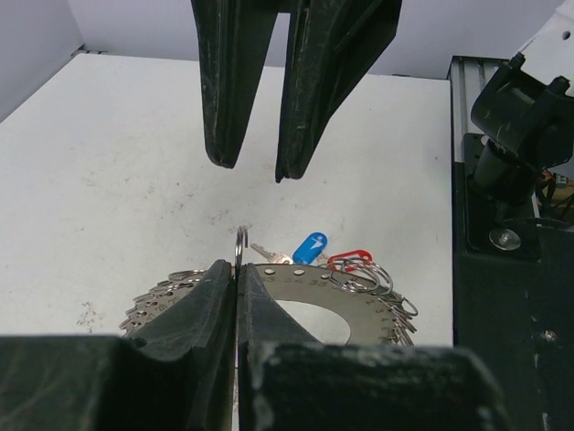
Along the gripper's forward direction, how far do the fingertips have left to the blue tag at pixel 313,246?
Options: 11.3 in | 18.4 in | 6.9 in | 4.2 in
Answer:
6.9 in
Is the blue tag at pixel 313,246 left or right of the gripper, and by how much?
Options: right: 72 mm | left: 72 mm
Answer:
right: 72 mm
